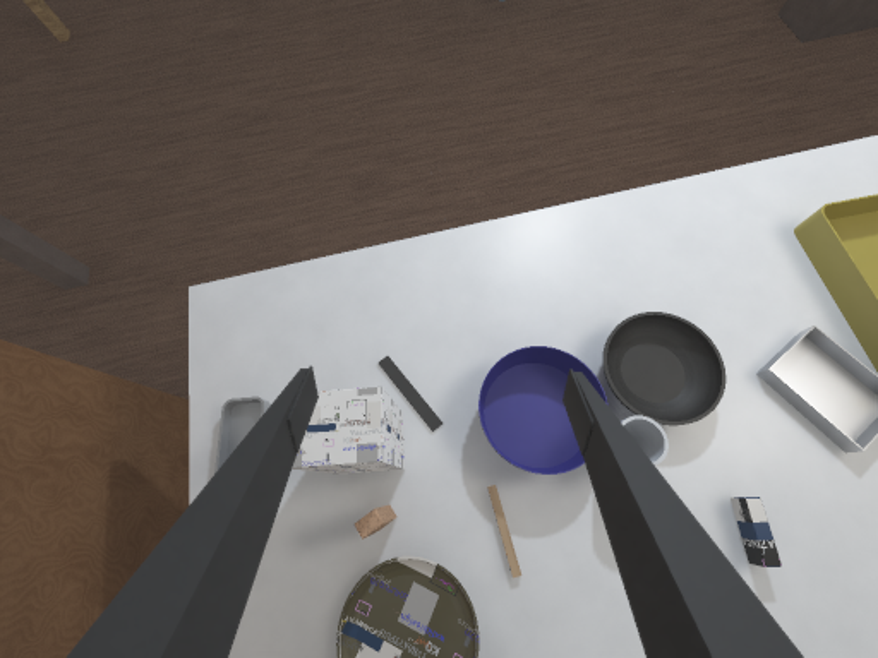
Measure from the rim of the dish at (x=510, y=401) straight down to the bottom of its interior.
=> 0.04 m
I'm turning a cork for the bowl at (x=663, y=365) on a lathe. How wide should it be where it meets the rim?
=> 0.12 m
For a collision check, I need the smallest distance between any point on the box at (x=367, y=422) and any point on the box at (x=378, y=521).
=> 0.04 m
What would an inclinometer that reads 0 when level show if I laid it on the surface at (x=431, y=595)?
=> 0°
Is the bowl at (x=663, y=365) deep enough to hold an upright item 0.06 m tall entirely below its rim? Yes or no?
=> no
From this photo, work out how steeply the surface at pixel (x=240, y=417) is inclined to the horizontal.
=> 1°
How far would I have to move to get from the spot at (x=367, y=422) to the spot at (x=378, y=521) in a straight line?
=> 0.10 m
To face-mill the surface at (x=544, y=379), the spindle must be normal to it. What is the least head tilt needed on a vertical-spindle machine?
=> 0°
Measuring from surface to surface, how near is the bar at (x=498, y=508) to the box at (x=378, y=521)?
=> 0.10 m
